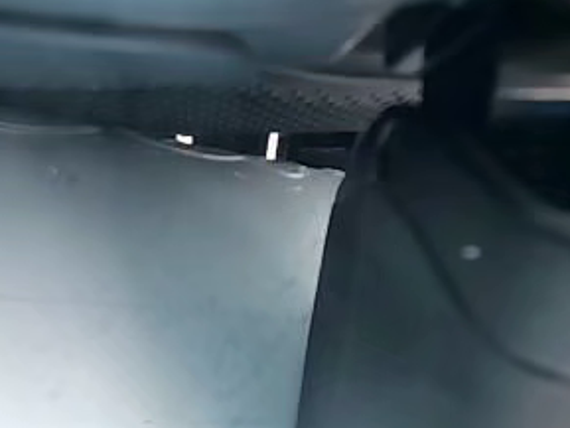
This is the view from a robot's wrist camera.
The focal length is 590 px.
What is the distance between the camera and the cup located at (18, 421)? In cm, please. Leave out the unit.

6.2

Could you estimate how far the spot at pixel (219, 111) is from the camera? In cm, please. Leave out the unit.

7.7

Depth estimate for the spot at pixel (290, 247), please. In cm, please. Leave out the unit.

8.1

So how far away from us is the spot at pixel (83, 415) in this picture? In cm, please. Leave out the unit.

6.6

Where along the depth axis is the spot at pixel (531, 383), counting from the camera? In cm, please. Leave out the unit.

5.0

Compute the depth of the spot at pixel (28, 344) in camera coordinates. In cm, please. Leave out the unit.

6.5

